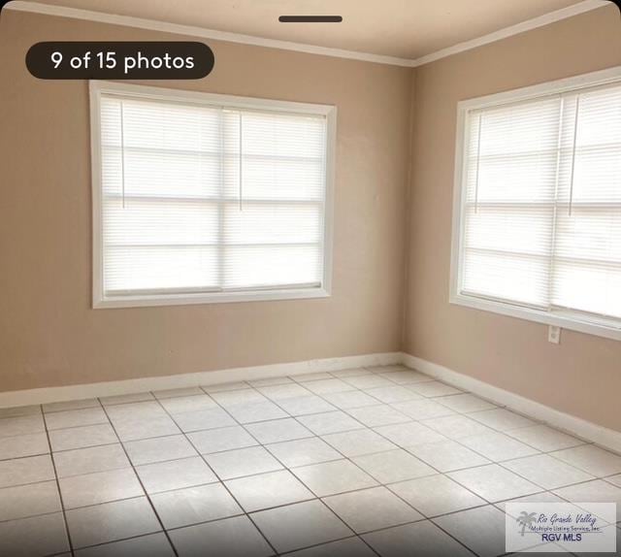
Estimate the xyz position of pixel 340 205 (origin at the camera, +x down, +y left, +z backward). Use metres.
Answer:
(-0.58, -0.23, -4.80)

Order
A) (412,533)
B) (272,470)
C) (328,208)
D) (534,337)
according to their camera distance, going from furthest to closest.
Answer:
(328,208) → (534,337) → (272,470) → (412,533)

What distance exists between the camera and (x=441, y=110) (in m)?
4.64

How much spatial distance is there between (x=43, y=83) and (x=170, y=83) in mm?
793

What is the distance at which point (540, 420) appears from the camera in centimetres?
384

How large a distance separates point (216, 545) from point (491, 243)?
2.80 m

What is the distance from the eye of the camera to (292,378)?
467 centimetres

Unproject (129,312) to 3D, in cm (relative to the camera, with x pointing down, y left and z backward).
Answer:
(24, 123, -417)

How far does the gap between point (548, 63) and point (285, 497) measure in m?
2.96

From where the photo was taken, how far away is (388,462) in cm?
317

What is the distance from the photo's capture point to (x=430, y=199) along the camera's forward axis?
4.80 metres

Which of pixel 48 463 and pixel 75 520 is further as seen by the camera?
pixel 48 463

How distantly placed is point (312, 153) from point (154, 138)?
3.94ft

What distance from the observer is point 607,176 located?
3.42 meters

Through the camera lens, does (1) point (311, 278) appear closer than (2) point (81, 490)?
No

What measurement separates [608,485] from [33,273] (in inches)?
137

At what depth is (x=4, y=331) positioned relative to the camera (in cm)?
384

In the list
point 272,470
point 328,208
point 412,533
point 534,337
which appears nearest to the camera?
point 412,533

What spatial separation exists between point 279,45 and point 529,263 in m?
2.33

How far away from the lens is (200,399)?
4148 millimetres

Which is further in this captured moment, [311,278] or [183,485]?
[311,278]

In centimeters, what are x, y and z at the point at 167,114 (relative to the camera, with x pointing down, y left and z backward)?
(-113, 98, -419)

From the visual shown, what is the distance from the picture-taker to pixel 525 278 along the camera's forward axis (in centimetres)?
398
